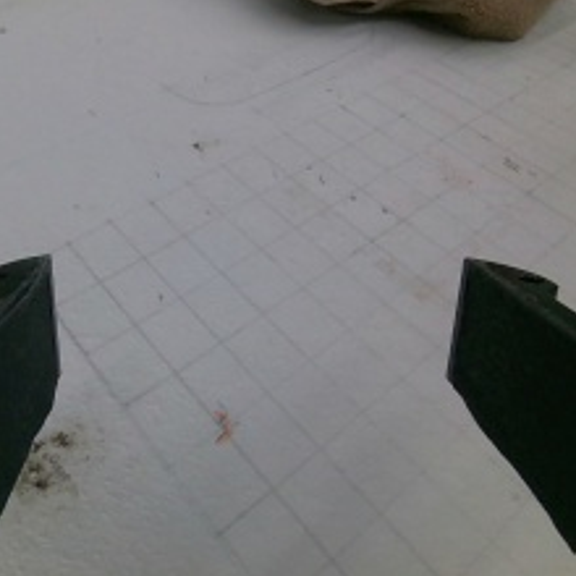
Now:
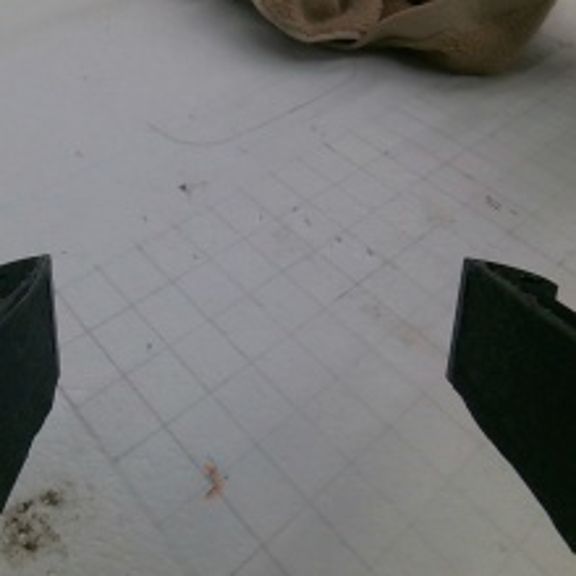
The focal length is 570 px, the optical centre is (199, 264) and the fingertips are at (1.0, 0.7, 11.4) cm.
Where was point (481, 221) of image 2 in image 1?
[500, 182]
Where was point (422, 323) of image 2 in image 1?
[437, 279]
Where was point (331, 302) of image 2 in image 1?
[344, 257]
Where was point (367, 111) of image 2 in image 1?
[384, 74]
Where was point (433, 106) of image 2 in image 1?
[452, 69]
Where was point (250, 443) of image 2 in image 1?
[260, 391]
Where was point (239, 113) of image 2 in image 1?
[254, 75]
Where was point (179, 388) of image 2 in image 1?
[190, 338]
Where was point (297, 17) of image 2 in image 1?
out of view
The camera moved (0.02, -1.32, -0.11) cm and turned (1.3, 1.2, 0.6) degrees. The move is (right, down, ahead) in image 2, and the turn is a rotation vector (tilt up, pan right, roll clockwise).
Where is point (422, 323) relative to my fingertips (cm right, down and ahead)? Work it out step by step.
Match in image 1: (437, 279)
Lens distortion: small
Without the rotation = (437, 279) rotated by (-1.3, -1.2, -0.6) degrees = (423, 289)
Shift in y = 289 - 323 = -34 px
Pixels from centre = 289 - 264 = 25 px
Depth = (focal length × move down - pixels from centre × move ahead) / shift = (570 × (-1.32) - 25 × (-0.11)) / (-34) = (-752.4 - (-2.75)) / (-34) = -749.65 / (-34) = 22.0 cm
Right of the camera = (x - centre x) × depth / focal length = (422 - 199) × 22.0 / 570 = 8.6 cm
Down from the camera = (y - centre y) × depth / focal length = (323 - 264) × 22.0 / 570 = 2.3 cm
From the fingertips = (right, down, depth) - fingertips = (8.6, 2.3, 22.0) - (1.0, 0.7, 11.4) = (7.6, 1.6, 10.6) cm
Between the fingers? no
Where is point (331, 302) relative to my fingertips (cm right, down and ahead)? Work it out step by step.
Match in image 1: (344, 257)
Lens distortion: small
Without the rotation = (344, 257) rotated by (-1.3, -1.2, -0.6) degrees = (331, 268)
Shift in y = 268 - 302 = -34 px
Pixels from centre = 268 - 264 = 4 px
Depth = (focal length × move down - pixels from centre × move ahead) / shift = (570 × (-1.32) - 4 × (-0.11)) / (-34) = (-752.4 - (-0.44)) / (-34) = -751.96 / (-34) = 22.1 cm
Right of the camera = (x - centre x) × depth / focal length = (331 - 199) × 22.1 / 570 = 5.1 cm
Down from the camera = (y - centre y) × depth / focal length = (302 - 264) × 22.1 / 570 = 1.5 cm
From the fingertips = (right, down, depth) - fingertips = (5.1, 1.5, 22.1) - (1.0, 0.7, 11.4) = (4.1, 0.8, 10.7) cm
Between the fingers? no
